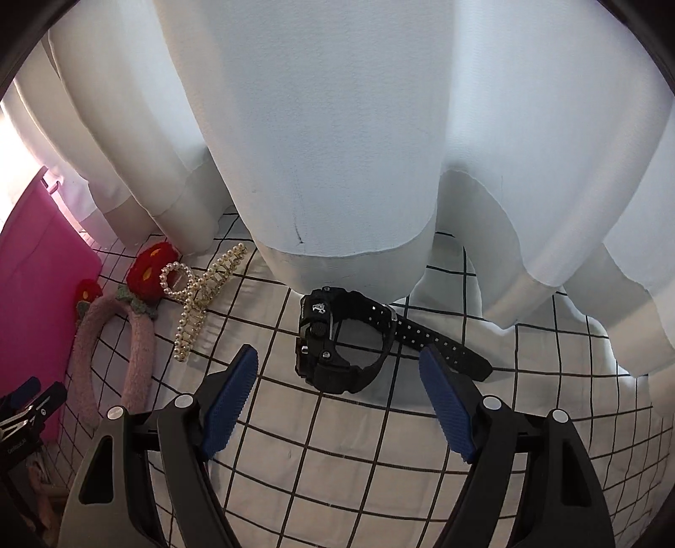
<question>Has point (363, 492) got more than 30 cm of space between it and the camera? Return a boolean.</question>
<answer>False</answer>
<question>How far off is point (375, 149) from whoever took this picture?</question>
<answer>8.7 cm.</answer>
<question>How far away does point (254, 430) sit from the point where this was shot?</question>
<answer>15.7 cm.</answer>
<question>Estimate how far point (368, 356) lies from point (375, 149) in the physical scene.</question>
<answer>13.5 cm.</answer>
